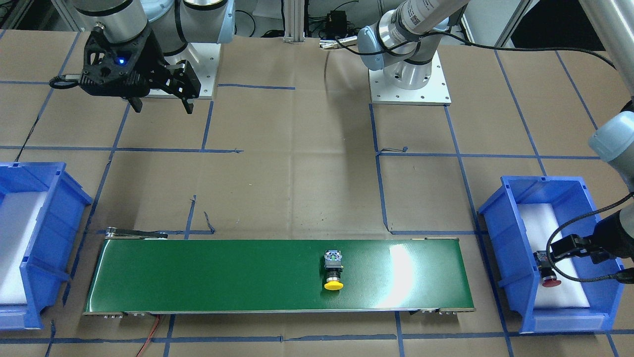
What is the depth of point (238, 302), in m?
0.700
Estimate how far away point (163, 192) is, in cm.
89.3
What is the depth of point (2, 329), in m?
0.673
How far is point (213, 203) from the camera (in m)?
0.887
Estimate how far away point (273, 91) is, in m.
1.085
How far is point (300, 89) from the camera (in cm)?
109.5
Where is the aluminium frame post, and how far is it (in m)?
(294, 10), 1.088 m
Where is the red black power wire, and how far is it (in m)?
(154, 330), 0.727 m
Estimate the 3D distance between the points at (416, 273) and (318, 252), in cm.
21.8
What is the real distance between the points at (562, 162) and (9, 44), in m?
1.779
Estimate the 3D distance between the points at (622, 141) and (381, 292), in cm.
48.5
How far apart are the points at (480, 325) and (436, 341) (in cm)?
11.0
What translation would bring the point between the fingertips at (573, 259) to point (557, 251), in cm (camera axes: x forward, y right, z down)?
-4.9, -6.8, -2.6
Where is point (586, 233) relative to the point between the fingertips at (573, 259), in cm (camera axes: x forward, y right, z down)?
6.5, 7.6, -4.4
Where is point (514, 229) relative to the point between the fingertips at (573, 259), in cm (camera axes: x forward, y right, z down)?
4.3, -9.9, -5.5
